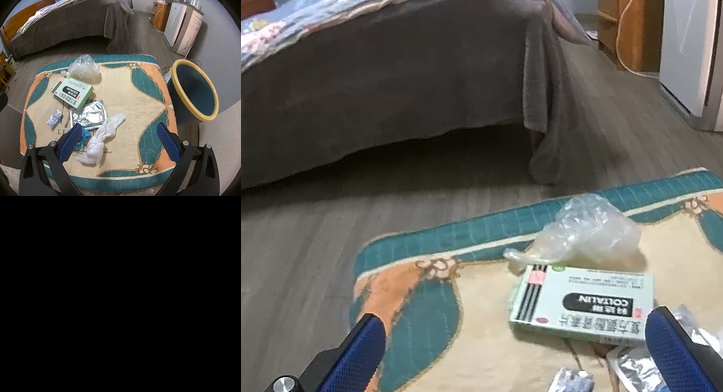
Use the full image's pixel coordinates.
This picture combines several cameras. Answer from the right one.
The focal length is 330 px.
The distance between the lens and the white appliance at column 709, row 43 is 0.758 m.
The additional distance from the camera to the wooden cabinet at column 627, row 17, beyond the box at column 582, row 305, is 1.022 m.
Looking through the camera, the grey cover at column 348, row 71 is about 0.741 m away.
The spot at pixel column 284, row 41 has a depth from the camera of 0.715 m.
